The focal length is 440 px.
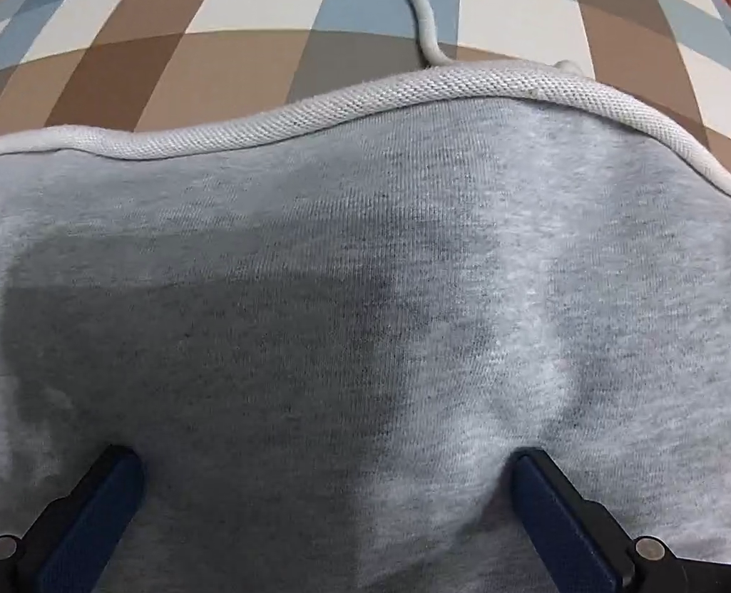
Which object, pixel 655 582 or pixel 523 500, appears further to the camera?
pixel 523 500

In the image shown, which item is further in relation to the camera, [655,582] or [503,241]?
[503,241]

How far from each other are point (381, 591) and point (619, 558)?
2.36 inches

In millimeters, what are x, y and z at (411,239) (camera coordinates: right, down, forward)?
(11, -14, 108)

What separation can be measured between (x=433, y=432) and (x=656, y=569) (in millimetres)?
62

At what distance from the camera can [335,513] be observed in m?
0.10

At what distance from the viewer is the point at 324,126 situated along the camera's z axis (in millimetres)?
120

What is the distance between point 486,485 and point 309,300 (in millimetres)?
65

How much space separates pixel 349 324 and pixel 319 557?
0.197ft

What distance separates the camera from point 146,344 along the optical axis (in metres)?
0.11

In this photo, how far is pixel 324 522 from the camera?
9.9 cm

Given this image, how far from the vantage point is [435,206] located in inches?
4.26

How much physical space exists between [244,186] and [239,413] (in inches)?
2.45

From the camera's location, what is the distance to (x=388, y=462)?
0.331ft

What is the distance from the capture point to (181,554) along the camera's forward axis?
9.6 centimetres

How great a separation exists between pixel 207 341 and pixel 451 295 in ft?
0.21

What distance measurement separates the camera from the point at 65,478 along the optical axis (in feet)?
0.33

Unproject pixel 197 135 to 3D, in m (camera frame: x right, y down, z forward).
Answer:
(-0.050, -0.050, 0.121)

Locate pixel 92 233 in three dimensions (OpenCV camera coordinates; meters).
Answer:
(-0.085, -0.021, 0.118)

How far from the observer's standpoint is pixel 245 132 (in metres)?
0.12
